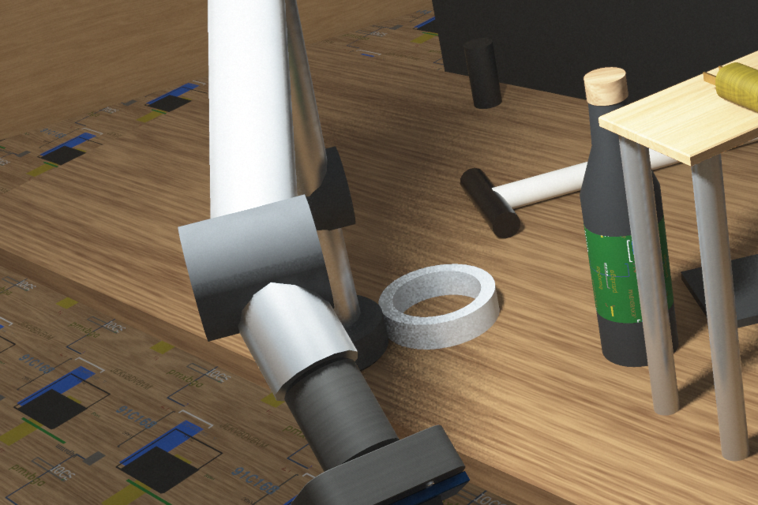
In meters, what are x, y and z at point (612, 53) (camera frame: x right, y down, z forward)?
(0.293, -0.250, 1.935)

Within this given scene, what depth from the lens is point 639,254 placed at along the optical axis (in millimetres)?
1067

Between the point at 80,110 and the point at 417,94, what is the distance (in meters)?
2.689

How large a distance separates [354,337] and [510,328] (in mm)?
132

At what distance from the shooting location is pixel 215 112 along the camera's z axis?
2.946ft

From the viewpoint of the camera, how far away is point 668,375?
111.1 centimetres

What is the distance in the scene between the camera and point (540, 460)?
110.7 cm

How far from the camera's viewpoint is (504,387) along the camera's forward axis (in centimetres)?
119.9

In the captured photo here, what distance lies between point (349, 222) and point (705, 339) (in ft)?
0.962

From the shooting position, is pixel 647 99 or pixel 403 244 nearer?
pixel 647 99

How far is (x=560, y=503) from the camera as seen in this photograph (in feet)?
3.517

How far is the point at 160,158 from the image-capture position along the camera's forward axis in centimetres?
174.5

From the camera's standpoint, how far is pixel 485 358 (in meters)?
1.242

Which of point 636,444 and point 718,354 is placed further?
point 636,444

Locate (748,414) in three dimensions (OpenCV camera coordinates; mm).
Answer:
(266, 117, 1108)

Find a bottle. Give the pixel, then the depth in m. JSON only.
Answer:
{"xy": [616, 230], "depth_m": 1.136}

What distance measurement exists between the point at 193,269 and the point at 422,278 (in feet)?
1.799

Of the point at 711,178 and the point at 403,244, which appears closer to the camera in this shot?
the point at 711,178
